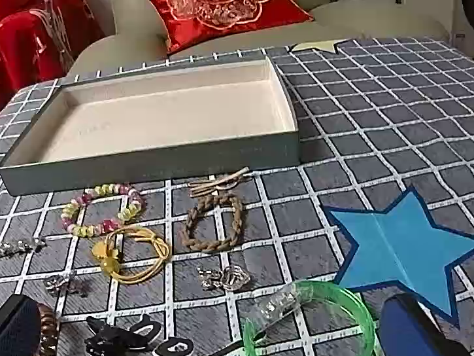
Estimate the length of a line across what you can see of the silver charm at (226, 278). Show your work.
Physical size ~ 3.3 cm
Endpoints: (201, 281), (250, 277)
Size in the image = sqrt((250 - 201)**2 + (281 - 277)**2) = 49 px
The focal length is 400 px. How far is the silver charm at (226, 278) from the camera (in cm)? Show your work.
Distance = focal length * physical size / size in the image = 400 * 3.3 / 49 = 26.9 cm
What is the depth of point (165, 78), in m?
0.519
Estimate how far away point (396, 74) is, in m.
0.496
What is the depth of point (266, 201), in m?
0.319
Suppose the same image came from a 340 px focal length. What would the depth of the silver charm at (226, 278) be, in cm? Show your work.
Distance = focal length * physical size / size in the image = 340 * 3.3 / 49 = 22.9 cm
